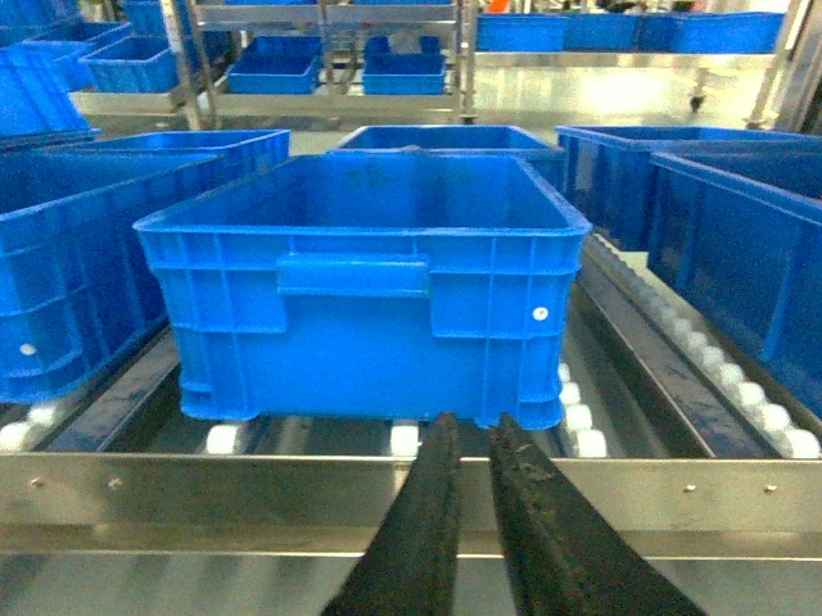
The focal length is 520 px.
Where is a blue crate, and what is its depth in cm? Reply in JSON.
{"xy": [338, 285], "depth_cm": 34.5}
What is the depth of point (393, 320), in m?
0.370
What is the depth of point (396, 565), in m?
0.063
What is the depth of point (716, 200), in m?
0.580
